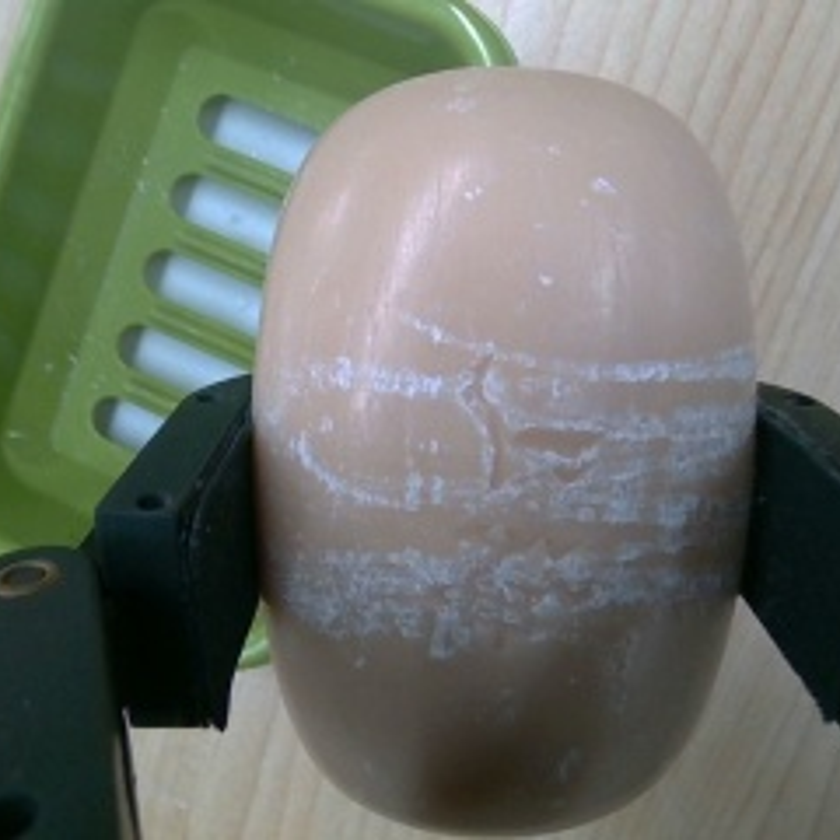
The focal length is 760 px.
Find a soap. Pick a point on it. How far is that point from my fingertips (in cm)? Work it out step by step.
Where the fingertips would meet: pixel (484, 433), depth ~ 11.2 cm
Soap: pixel (505, 376), depth ~ 6.4 cm
Ahead = object depth - fingertip depth = 6.4 - 11.2 = -4.8 cm
Right of the fingertips ~ -0.2 cm
Down from the fingertips ~ -0.6 cm
Distance = sqrt(ahead**2 + right**2 + down**2) = sqrt((-4.8)**2 + (-0.2)**2 + (-0.6)**2) = 4.8 cm
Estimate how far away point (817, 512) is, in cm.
7.1
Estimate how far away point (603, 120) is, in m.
0.07
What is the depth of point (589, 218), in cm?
6.5
